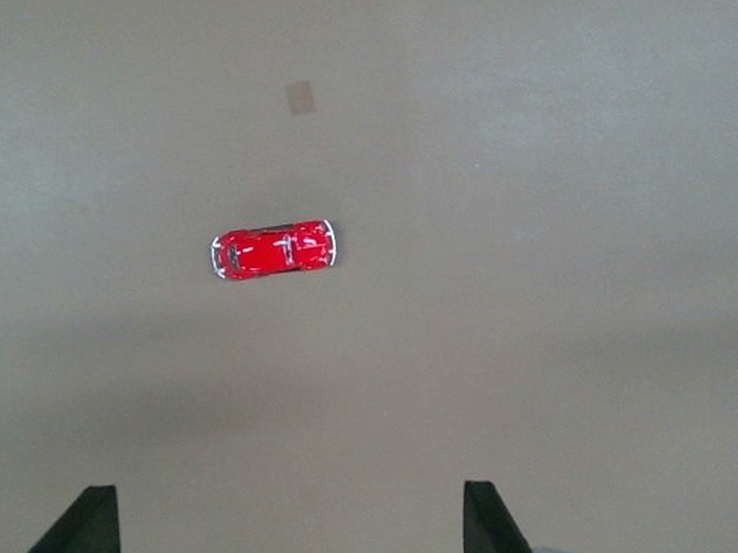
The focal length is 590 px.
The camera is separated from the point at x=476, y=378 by 58.8 cm.
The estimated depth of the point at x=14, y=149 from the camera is 53.1 cm.
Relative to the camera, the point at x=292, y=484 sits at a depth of 59.4 cm.
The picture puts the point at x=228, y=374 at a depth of 57.5 cm.
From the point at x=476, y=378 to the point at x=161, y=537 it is 36.5 cm.
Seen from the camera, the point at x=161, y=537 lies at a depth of 59.6 cm.
